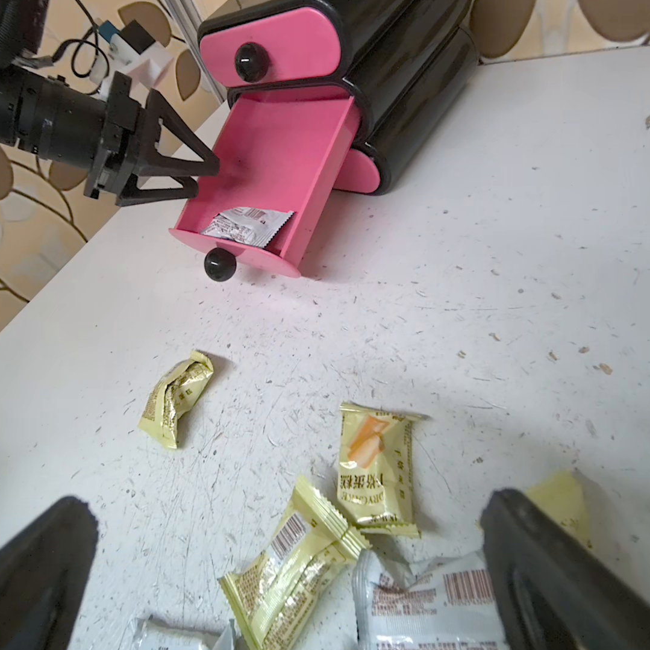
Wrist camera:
(1) First claim: the white packet at (249, 226) is nearer the camera than the yellow packet at (377, 431). Second claim: the yellow packet at (377, 431) is nearer the camera than the white packet at (249, 226). Which is true, the first claim or the second claim?
Solution: The second claim.
(2) If you cut the photo vertically between the yellow packet at (377, 431) and the white packet at (249, 226), would the white packet at (249, 226) be on the left-hand piece?
Solution: Yes.
(3) In a horizontally flipped copy of this photo, is the yellow packet at (377, 431) to the right or left of the white packet at (249, 226)?
Solution: Left.
(4) If the white packet at (249, 226) and the yellow packet at (377, 431) were towed in a line straight toward the camera, would the white packet at (249, 226) be in front?
Solution: No.
